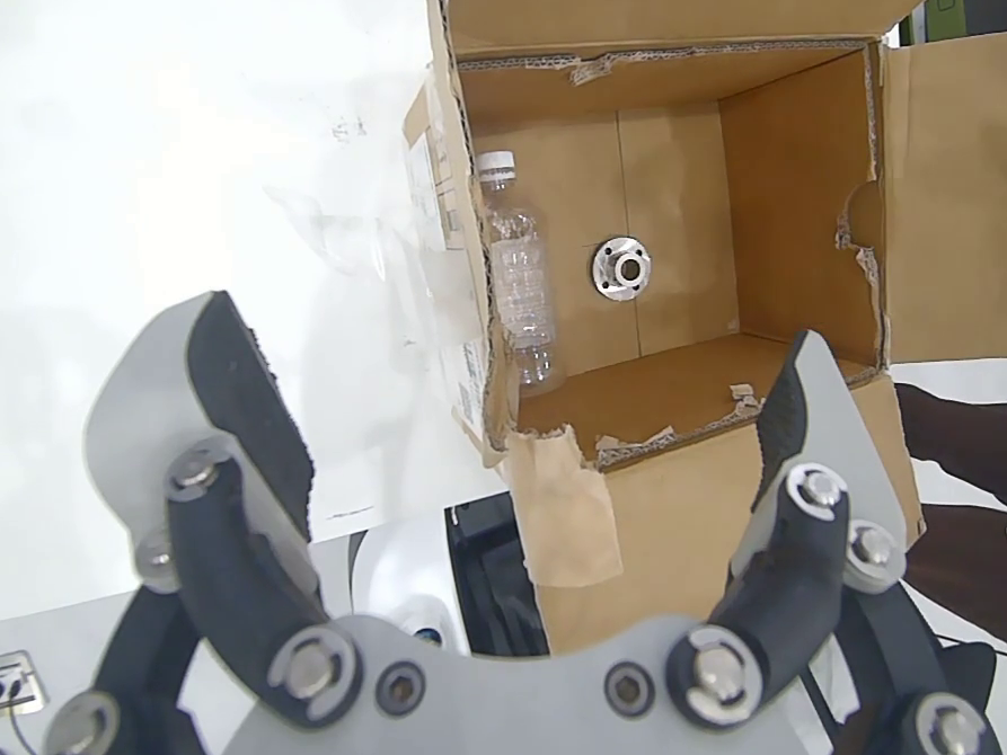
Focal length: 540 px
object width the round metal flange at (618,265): 5 centimetres.
